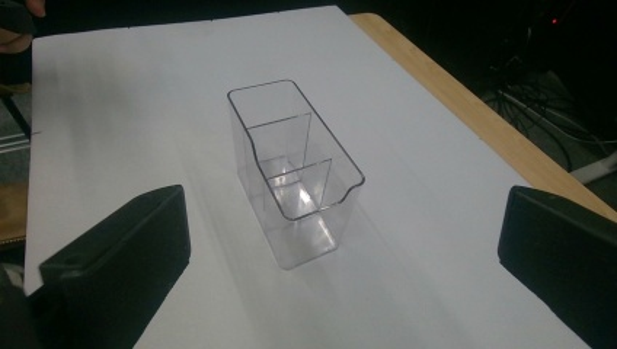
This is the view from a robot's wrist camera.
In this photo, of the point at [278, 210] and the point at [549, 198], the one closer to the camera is the point at [549, 198].
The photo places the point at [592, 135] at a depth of one hundred sixty-six centimetres.
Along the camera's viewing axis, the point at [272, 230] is twenty-six centimetres out.
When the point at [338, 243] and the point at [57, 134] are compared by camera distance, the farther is the point at [57, 134].
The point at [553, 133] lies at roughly one hundred seventy centimetres from the camera.
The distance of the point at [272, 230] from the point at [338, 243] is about seven centimetres.
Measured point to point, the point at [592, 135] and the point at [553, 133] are nineteen centimetres apart.
